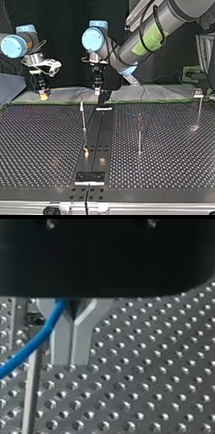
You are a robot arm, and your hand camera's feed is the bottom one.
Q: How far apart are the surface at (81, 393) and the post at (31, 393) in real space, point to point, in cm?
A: 9.7 cm
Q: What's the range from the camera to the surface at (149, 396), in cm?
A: 38.8 cm
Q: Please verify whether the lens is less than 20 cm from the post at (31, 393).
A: No
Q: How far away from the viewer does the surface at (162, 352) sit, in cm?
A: 43.2 cm
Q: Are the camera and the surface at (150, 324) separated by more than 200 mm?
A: Yes
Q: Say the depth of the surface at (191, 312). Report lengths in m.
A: 0.486 m
